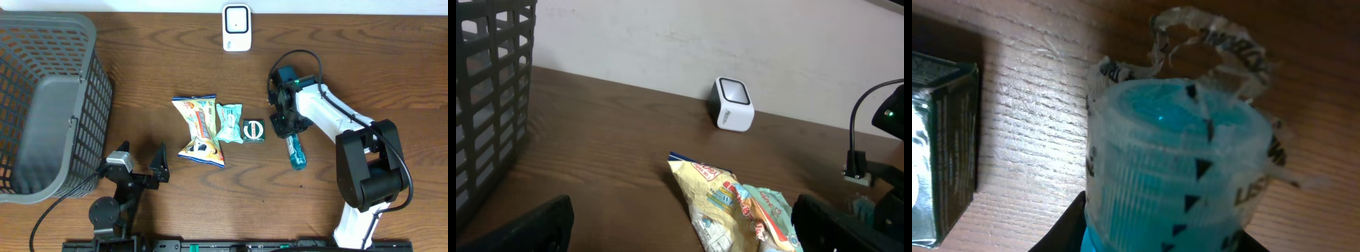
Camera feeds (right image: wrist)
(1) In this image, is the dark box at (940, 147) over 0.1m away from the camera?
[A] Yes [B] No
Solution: [B] No
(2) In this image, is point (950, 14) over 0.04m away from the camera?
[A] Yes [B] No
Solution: [A] Yes
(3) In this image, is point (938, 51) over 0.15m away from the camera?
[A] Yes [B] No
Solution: [B] No
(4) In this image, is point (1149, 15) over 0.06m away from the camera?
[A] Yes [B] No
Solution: [A] Yes
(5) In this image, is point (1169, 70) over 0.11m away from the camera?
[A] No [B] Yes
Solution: [A] No
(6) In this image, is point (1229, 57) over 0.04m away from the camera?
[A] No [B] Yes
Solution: [B] Yes
